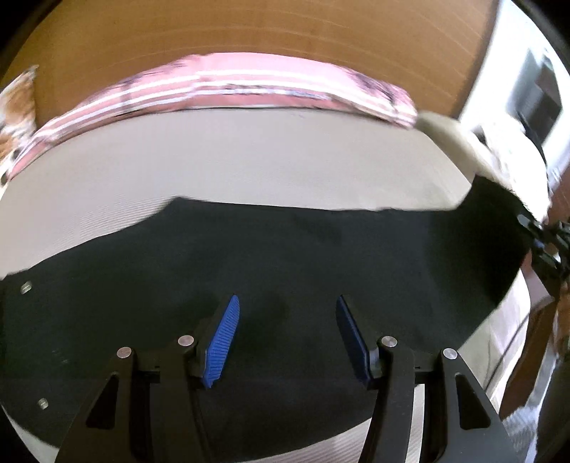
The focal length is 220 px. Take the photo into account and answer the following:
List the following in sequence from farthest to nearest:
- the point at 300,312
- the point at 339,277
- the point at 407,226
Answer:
the point at 407,226
the point at 339,277
the point at 300,312

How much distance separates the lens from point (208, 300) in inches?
6.35

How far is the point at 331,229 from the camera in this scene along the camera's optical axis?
0.785ft

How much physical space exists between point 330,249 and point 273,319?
0.095 m

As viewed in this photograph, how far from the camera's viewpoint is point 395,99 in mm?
427

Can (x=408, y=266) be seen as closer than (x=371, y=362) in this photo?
No

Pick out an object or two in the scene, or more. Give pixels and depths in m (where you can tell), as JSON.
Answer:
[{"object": "pink striped pillow", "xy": [228, 89], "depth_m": 0.310}, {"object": "beige bed", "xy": [249, 157], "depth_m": 0.281}, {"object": "brown wooden headboard", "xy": [249, 36]}]

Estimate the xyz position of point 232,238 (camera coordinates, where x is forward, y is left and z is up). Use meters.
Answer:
(0.204, 0.051, 0.003)

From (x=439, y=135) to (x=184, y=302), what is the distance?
2.634 ft

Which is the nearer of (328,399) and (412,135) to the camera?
(328,399)

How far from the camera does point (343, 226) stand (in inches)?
9.67

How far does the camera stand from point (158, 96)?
27.7 centimetres

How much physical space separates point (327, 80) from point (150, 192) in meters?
0.389

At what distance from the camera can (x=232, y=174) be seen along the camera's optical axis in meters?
0.256

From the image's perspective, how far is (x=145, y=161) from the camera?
244 millimetres

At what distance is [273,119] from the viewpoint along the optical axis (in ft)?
1.146

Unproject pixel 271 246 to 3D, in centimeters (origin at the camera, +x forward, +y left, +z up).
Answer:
(21.1, 1.5, -0.6)

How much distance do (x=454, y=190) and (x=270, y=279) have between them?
0.462 meters
